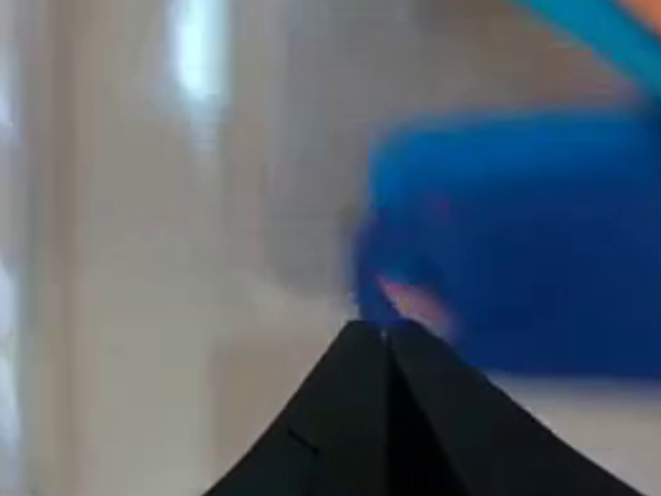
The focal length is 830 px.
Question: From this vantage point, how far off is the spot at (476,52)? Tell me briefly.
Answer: The spot at (476,52) has a depth from the camera of 18 cm.

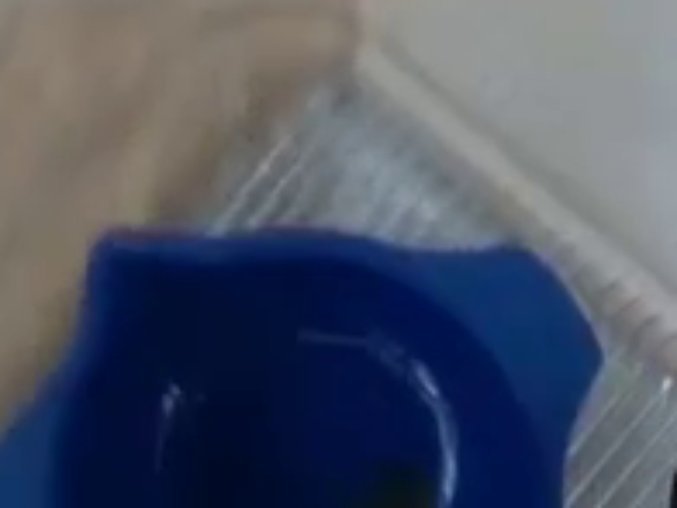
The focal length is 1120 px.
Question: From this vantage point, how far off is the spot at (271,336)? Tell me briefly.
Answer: The spot at (271,336) has a depth from the camera of 13 cm.

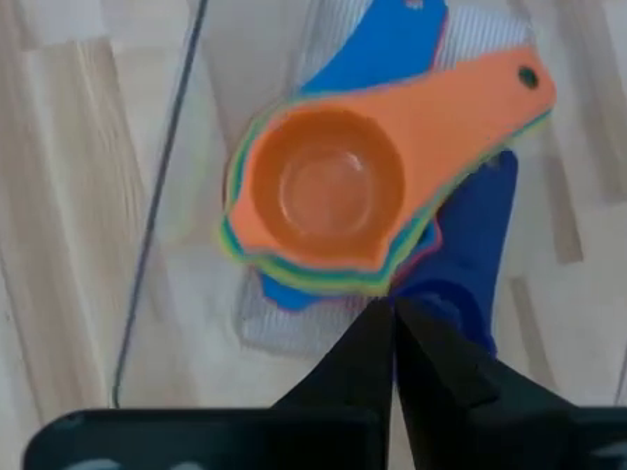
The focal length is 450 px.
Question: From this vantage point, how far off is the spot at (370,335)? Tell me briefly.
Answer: The spot at (370,335) has a depth from the camera of 8 cm.

